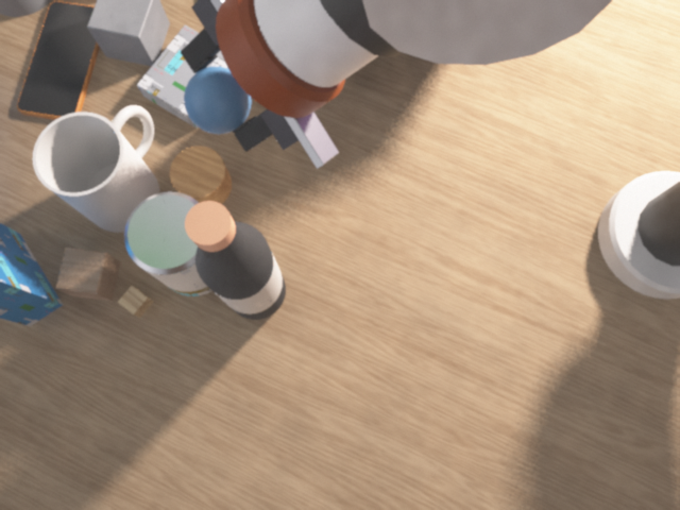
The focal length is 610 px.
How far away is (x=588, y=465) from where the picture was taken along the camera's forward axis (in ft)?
1.893

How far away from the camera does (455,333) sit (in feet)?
1.996

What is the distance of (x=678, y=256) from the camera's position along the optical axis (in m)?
0.566

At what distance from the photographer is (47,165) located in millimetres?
557

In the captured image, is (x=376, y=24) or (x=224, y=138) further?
(x=224, y=138)

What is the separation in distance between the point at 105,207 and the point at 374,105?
0.987ft

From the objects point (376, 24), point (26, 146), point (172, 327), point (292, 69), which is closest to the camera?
point (376, 24)

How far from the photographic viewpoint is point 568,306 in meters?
0.614

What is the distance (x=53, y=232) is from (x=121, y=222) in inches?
3.36

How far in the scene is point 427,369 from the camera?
0.600m

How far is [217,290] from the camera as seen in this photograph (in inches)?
18.78

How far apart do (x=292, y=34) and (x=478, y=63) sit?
0.087 metres

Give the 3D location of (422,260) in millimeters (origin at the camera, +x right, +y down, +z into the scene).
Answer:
(85, 6, 627)

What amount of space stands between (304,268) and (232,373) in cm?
12.7

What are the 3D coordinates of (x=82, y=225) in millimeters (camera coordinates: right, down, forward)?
(-269, -31, 637)

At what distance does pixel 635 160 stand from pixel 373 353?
1.146 feet

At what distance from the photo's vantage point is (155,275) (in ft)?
1.732

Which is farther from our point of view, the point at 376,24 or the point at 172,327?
the point at 172,327

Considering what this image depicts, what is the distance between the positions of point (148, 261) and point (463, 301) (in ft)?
1.007

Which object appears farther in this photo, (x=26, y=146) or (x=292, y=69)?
(x=26, y=146)

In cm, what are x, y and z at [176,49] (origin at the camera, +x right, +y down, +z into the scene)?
(-17.6, -22.2, 65.9)

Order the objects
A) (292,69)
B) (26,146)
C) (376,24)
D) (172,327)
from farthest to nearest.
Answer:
(26,146) → (172,327) → (292,69) → (376,24)

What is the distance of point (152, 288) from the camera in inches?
24.43
